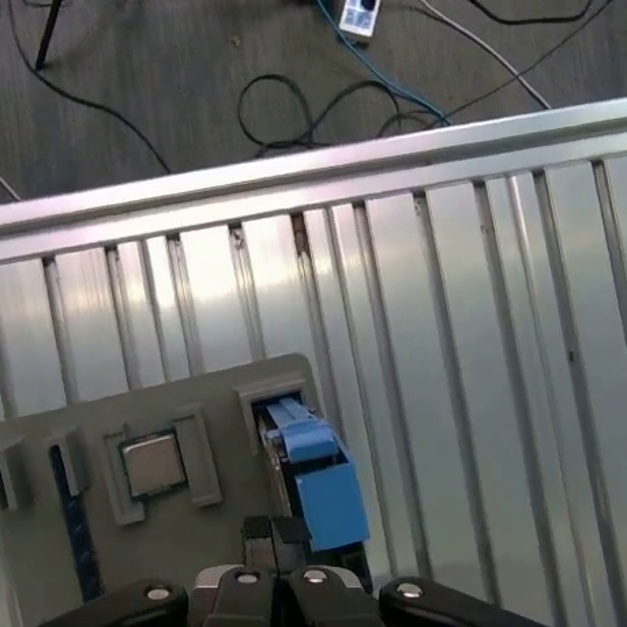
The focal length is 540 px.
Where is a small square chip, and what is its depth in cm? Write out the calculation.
Pixel: (151, 466)
Opposite edges: (146, 436), (160, 493)
Apparent size = √((160 − 146)² + (493 − 436)²) = 59 px
Real size ≈ 3.5 cm
Distance from the camera = focal length × real size / apparent size = 540 × 3.5 / 59 = 32.0 cm
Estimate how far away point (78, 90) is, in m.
1.183
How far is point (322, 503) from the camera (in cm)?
18.1
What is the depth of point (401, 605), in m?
0.106
